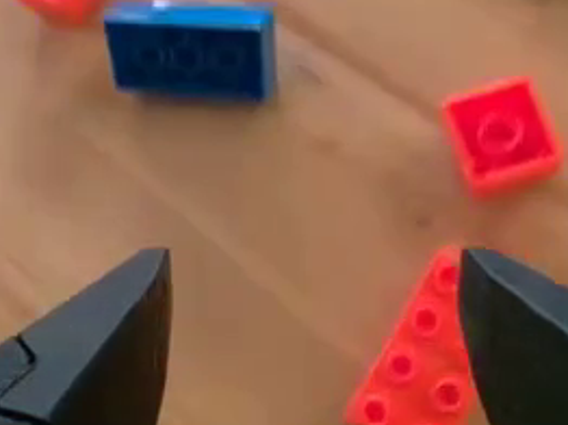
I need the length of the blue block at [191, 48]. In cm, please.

6.6 centimeters

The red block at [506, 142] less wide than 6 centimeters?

yes

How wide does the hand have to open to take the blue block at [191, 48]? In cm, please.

3.7 centimeters

